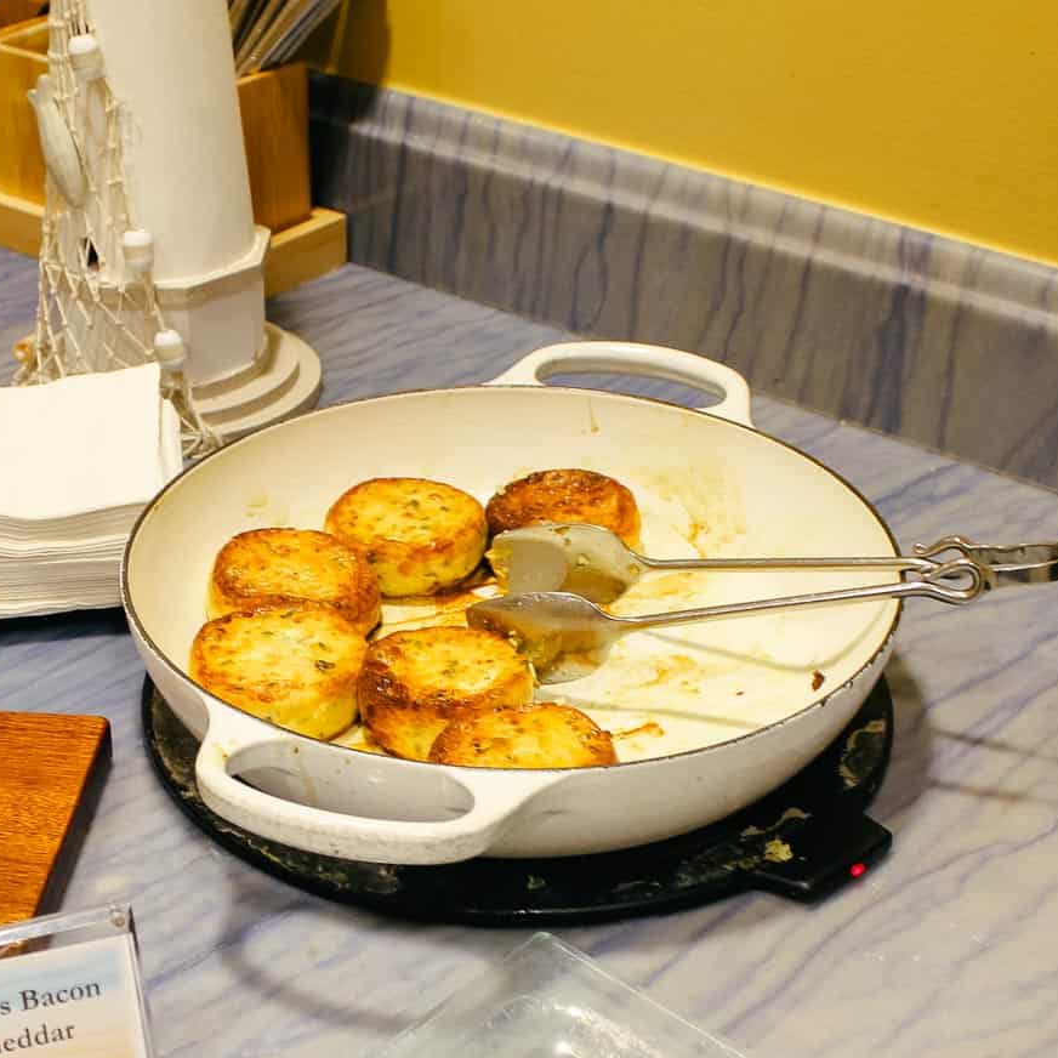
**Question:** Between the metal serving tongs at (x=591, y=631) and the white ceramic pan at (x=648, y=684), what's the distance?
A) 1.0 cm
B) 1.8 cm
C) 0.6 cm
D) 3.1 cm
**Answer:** D

